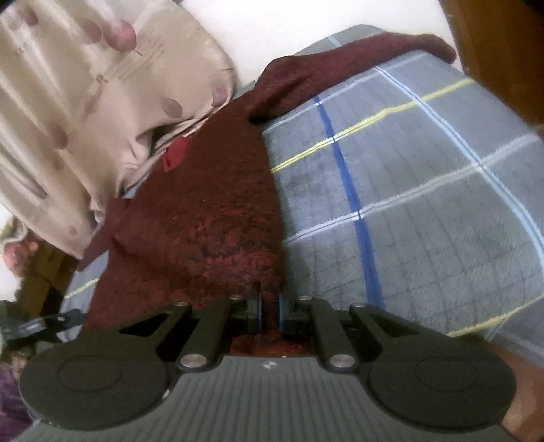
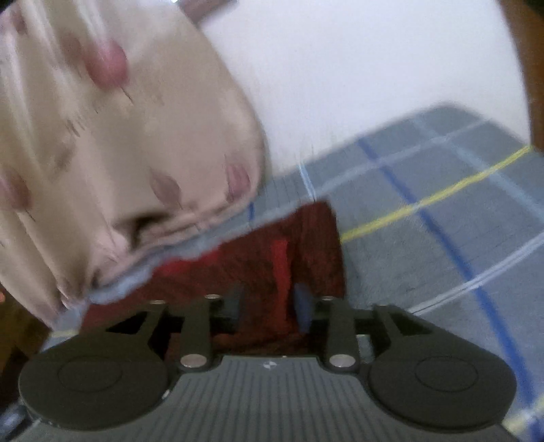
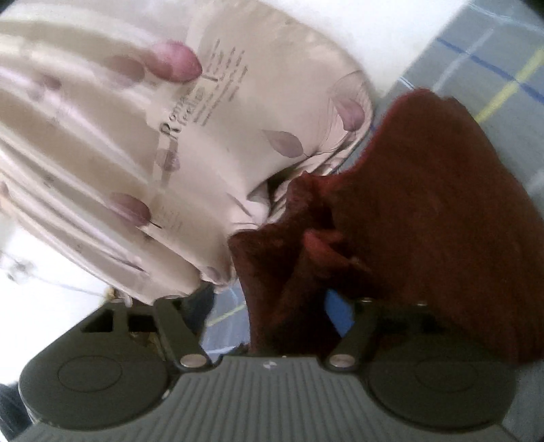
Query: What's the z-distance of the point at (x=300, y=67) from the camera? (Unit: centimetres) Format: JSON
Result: {"answer_cm": 38.8}
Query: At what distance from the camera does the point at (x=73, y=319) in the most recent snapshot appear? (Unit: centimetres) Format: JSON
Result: {"answer_cm": 133.3}
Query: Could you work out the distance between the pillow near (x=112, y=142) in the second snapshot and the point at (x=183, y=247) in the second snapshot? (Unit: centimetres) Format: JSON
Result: {"answer_cm": 22.9}
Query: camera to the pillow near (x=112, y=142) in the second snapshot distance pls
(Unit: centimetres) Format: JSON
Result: {"answer_cm": 36.0}
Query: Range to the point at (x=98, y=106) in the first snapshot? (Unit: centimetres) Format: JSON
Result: {"answer_cm": 60.4}
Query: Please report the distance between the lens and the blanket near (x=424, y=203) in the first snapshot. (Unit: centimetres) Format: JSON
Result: {"answer_cm": 17.7}
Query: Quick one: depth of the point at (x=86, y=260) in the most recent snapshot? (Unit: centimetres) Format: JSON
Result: {"answer_cm": 110.7}
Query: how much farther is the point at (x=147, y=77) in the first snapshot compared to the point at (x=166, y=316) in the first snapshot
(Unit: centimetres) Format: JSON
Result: {"answer_cm": 46.1}
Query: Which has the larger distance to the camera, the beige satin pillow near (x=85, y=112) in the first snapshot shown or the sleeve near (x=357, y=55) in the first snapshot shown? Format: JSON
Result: {"answer": "beige satin pillow"}
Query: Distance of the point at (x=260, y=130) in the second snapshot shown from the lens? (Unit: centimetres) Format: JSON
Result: {"answer_cm": 40.9}
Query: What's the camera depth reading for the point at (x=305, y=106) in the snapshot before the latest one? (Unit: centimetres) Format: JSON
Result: {"answer_cm": 38.4}
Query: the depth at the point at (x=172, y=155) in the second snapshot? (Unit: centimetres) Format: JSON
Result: {"answer_cm": 43.1}
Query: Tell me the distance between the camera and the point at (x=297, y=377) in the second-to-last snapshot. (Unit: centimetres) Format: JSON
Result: {"answer_cm": 5.1}
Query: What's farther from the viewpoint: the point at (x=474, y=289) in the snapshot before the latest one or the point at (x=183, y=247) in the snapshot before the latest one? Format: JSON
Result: {"answer": "point at (x=183, y=247) in the snapshot before the latest one"}
